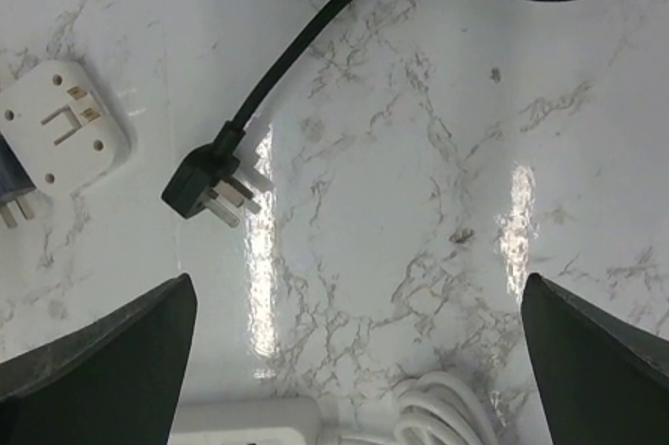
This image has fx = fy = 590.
If the arm adds an item to the left end of the row formed by the black plug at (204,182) and the white adapter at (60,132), which one does it go next to, the black plug or the white adapter?
the white adapter
Loading items starting from the right side of the image, is the white adapter loaded before or after the black plug?
after
